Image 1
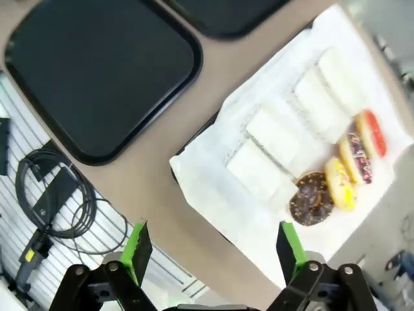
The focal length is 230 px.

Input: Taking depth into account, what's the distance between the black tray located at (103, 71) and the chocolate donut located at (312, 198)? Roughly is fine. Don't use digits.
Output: thirty-nine centimetres
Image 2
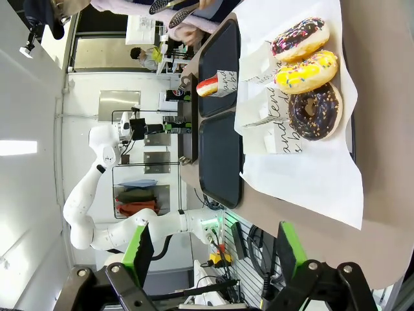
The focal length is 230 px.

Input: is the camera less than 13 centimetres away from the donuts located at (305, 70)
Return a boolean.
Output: false
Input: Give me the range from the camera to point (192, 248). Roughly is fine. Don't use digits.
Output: three hundred ninety-one centimetres
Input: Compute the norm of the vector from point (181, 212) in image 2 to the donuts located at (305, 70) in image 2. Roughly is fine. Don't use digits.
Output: ninety-five centimetres
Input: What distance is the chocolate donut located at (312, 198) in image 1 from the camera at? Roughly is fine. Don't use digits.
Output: thirty-five centimetres
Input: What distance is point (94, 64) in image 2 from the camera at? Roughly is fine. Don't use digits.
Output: three hundred thirty-three centimetres
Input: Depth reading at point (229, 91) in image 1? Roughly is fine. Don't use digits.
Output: thirty-five centimetres
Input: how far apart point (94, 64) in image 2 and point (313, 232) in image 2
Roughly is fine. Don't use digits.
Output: four hundred centimetres
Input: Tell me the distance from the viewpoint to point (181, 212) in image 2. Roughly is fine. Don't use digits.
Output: one hundred nine centimetres
